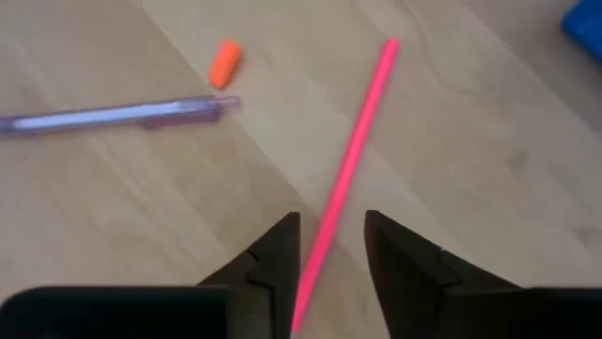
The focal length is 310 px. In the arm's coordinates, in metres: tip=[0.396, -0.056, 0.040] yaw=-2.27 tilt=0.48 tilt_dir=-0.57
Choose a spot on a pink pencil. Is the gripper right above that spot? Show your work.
Pink pencil: pixel (337, 201)
Going straight down, the gripper lands at: (329, 218)
Offset right in the image ≈ 0.004 m
Offset up in the image ≈ 0.009 m
Image right, in the arm's axes = (cos(yaw), sin(yaw)) = (cos(-2.27), sin(-2.27)) = (-0.644, -0.765)
Image up, in the arm's axes = (-sin(yaw), cos(yaw)) = (0.765, -0.644)
Move = offset right * image right + offset up * image up = 0.004 * (-0.644, -0.765) + 0.009 * (0.765, -0.644) = (0.004, -0.009) m
New position = tip + move = (0.396, -0.056) + (0.004, -0.009) = (0.400, -0.065) m
Length of the move = sqrt(0.004^2 + (-0.009)^2) = 0.010 m
Lined up (within 0.02 m)? 0.010 < 0.02, so yes
